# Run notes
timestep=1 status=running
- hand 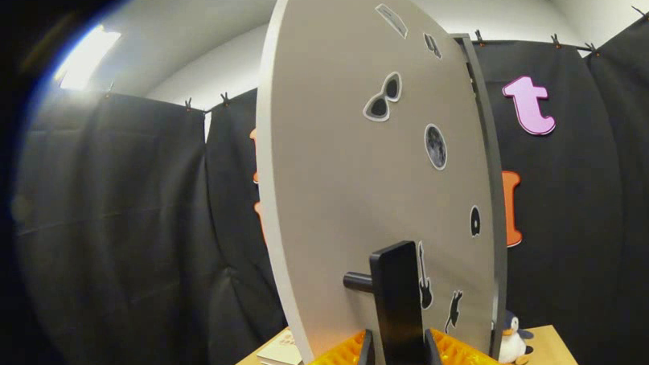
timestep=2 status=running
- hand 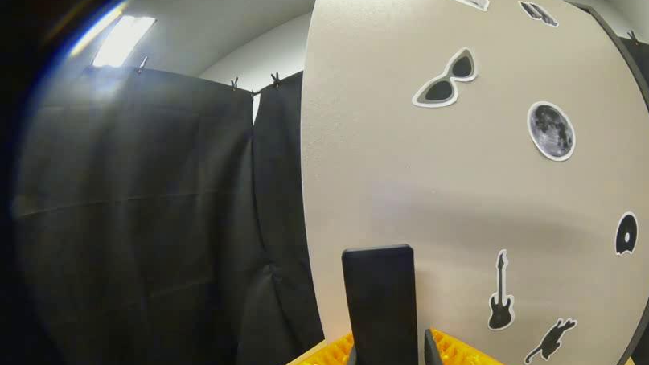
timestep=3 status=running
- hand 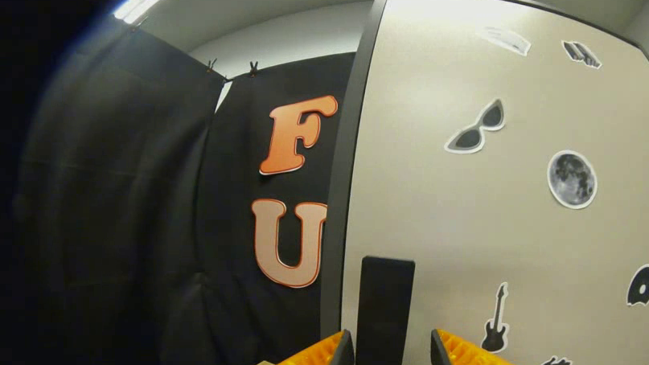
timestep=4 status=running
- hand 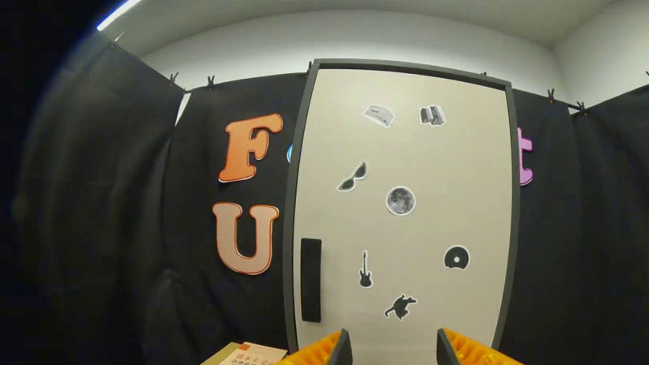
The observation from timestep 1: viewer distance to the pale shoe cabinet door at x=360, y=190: 0.154 meters
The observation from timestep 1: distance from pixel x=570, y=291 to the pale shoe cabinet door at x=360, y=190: 0.975 meters
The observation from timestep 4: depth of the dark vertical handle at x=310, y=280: 0.308 meters
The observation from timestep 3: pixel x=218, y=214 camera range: 0.864 meters
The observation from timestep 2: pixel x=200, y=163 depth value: 0.946 meters
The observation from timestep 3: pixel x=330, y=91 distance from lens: 0.834 meters
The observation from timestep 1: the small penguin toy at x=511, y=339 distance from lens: 0.435 meters
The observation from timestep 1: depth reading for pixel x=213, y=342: 0.887 meters
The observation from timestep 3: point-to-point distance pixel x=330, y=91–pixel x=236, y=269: 0.723 meters
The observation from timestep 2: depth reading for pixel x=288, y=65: 1.309 meters
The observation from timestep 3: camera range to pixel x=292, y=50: 1.025 meters
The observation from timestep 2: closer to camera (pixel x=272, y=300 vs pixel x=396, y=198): Pixel x=396, y=198
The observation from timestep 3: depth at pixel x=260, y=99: 0.943 meters
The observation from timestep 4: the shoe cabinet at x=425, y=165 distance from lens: 0.323 meters
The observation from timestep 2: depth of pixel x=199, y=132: 0.947 meters
